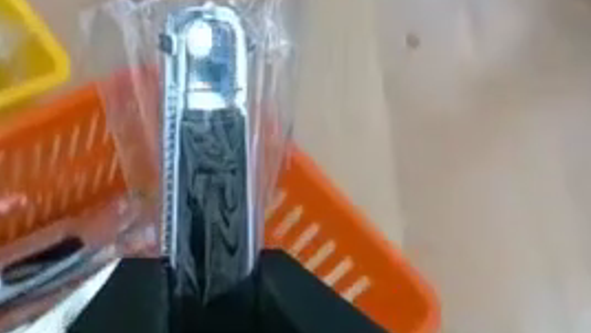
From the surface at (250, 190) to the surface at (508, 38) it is 14.3 inches.
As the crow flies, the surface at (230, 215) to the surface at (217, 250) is 0.2 inches.
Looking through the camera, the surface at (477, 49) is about 16.3 inches away.
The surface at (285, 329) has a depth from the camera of 3.2 inches.
